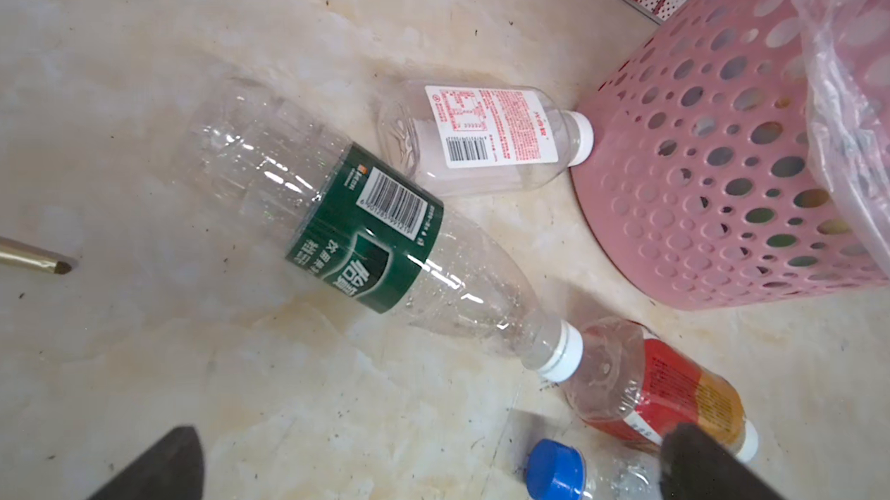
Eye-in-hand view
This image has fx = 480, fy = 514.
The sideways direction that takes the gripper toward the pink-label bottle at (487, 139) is right.
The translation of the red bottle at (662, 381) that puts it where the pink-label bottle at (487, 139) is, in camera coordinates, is 96 millimetres left, 129 millimetres up and 21 millimetres forward.
